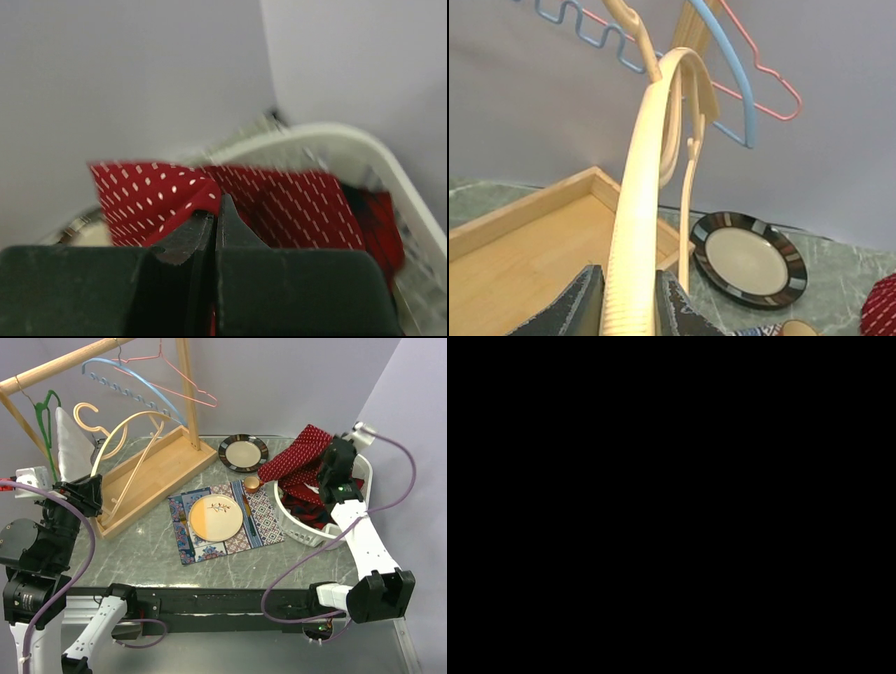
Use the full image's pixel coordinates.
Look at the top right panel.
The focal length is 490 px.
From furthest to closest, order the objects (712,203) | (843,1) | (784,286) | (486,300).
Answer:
(712,203)
(784,286)
(843,1)
(486,300)

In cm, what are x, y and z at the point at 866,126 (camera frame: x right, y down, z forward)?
(34.0, -7.0, 88.3)

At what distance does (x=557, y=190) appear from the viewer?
80.1 cm

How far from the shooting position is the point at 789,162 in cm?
92.0

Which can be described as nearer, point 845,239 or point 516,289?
point 516,289

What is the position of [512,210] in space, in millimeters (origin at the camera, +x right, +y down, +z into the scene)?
(-245, 65, 733)

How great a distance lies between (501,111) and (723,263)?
0.446 meters

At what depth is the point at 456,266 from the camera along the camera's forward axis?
66.7 centimetres

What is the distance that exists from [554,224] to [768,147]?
15.80 inches

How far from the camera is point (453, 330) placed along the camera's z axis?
590 millimetres

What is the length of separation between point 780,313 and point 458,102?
622mm

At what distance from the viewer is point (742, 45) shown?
2.527ft

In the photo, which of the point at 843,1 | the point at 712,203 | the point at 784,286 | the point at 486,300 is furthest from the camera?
the point at 712,203

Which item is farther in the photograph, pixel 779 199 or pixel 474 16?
pixel 779 199

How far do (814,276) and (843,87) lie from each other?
0.349 metres

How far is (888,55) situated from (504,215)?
0.644 metres

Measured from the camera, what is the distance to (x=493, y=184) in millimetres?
833

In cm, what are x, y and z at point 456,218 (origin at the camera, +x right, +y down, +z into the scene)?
(-33.7, 8.0, 74.4)

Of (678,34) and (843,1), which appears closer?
(678,34)

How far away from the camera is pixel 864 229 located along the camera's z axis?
3.415 ft

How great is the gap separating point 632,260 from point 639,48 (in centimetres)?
10.6

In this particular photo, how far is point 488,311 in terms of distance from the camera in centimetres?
62.7

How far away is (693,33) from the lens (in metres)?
0.643
